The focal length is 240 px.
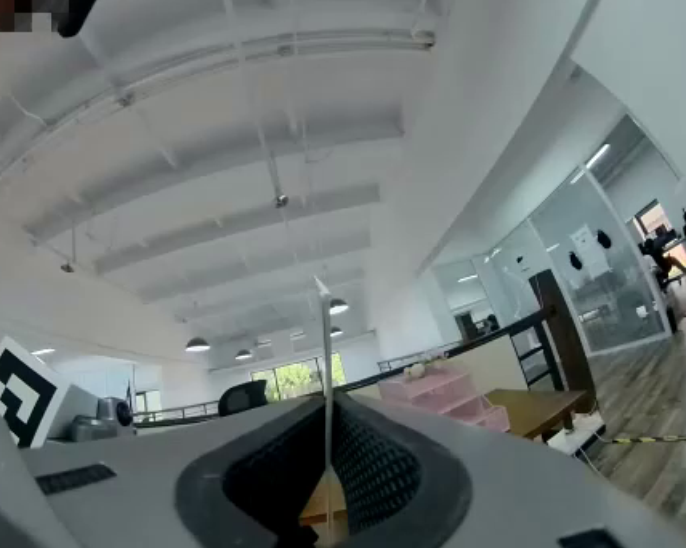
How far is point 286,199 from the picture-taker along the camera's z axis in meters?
2.445

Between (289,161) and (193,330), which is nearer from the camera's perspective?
(289,161)

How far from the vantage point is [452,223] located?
7.991 ft

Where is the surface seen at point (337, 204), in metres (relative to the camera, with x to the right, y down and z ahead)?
(-0.088, -1.138, 3.854)

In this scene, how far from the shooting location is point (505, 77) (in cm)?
123.0

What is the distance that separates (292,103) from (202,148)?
3.707 ft

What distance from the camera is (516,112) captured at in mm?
1284

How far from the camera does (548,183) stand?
106.89 inches

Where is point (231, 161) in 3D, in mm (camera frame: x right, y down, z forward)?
(-1291, -1325, 2515)

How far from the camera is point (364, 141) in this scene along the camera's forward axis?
276.3 cm

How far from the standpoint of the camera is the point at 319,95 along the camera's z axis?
2.194 meters

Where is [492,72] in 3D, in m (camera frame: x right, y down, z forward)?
(1.105, -1.458, 1.306)

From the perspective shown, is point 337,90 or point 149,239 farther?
point 149,239

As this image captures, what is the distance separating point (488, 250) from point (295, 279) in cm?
419.1

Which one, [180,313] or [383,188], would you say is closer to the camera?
[383,188]

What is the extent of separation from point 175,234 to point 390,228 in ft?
11.967

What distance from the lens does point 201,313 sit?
206.46 inches

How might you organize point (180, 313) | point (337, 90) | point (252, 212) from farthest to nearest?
point (180, 313) > point (252, 212) > point (337, 90)

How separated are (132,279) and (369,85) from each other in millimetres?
5054

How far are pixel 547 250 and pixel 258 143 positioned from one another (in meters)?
4.366

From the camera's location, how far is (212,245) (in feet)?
12.611

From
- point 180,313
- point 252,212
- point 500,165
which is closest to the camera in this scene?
point 500,165

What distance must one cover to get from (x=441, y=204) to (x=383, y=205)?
1684mm
